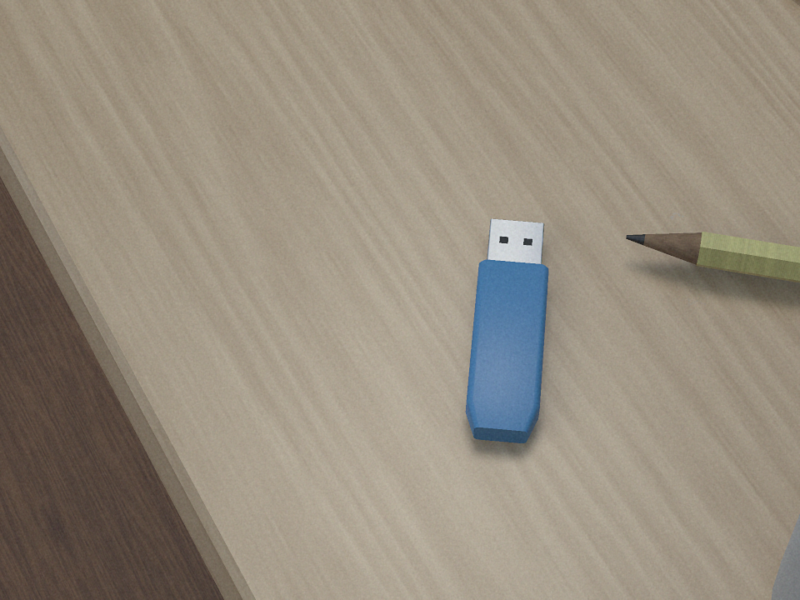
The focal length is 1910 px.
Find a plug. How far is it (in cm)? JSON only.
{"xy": [508, 334], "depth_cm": 40.3}
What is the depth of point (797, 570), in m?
0.349
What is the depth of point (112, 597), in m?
1.078
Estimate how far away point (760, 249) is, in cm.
41.2
